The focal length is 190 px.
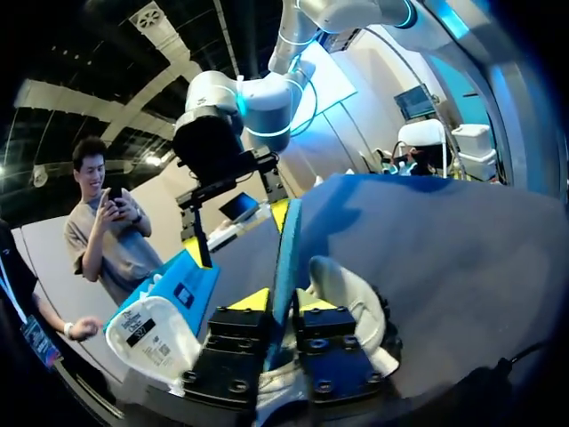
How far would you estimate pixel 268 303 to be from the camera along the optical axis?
9.6 cm

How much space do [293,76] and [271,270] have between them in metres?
0.57

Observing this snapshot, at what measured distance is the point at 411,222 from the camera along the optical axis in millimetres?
269

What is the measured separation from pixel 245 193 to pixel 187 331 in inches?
84.14

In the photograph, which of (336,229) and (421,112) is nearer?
(336,229)

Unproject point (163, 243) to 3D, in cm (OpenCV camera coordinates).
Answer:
(-153.5, 32.8, 203.8)

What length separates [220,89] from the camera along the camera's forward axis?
0.25m

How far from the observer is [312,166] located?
2073 mm

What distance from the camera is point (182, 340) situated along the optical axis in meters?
0.12

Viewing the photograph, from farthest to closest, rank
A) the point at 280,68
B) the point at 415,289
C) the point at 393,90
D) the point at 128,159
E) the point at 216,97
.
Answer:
1. the point at 128,159
2. the point at 393,90
3. the point at 280,68
4. the point at 216,97
5. the point at 415,289

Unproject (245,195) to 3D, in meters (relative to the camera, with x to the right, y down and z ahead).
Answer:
(-0.401, -0.239, 1.980)

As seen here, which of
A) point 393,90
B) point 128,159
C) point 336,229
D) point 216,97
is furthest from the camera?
point 128,159

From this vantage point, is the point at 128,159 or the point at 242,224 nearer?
the point at 242,224

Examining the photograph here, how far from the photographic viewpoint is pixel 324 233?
43.9 centimetres

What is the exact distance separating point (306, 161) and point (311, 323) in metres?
2.11

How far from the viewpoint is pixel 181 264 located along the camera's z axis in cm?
44.7

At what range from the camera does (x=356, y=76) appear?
166.4cm

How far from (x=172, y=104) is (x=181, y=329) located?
16.285 ft

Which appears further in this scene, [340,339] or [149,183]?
[149,183]

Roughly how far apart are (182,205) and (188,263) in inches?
13.66

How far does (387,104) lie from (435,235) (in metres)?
2.37

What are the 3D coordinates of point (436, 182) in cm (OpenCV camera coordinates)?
(33.1, -7.5, 30.0)

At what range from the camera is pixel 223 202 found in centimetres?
222.7
